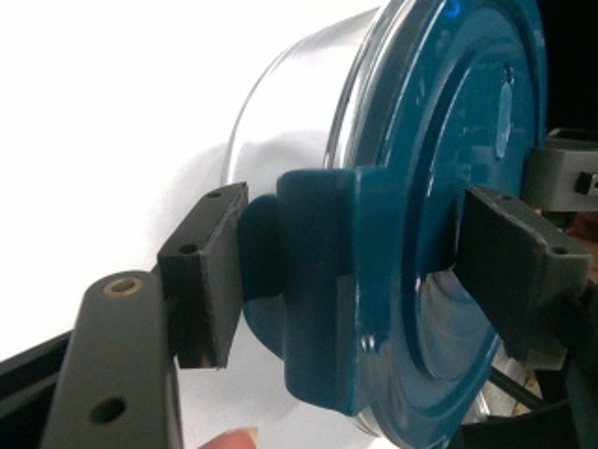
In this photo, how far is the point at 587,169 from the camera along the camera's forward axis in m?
0.148

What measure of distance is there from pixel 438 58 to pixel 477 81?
2.5 cm

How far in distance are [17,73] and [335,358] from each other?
0.126 m

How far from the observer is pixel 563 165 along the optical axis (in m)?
0.147

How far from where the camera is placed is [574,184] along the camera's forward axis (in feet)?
0.490

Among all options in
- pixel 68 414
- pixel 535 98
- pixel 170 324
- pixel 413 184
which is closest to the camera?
pixel 68 414

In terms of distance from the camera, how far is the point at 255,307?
0.382 feet

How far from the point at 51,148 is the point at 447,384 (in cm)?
15.7

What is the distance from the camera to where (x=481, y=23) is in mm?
106

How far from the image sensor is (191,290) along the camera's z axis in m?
0.078

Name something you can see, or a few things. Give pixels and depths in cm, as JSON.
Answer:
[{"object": "dark teal lid", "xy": [456, 188], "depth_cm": 11.0}]

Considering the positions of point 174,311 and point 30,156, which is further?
point 30,156

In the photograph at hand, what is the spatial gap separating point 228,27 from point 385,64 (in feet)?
0.412

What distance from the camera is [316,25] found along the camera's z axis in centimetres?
23.7

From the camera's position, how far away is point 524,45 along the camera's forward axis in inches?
5.38

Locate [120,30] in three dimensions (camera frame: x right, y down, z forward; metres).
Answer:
(-0.065, -0.071, 0.154)

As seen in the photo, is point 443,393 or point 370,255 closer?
point 370,255

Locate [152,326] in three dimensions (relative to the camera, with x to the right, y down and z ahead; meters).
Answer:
(-0.022, 0.016, 0.064)
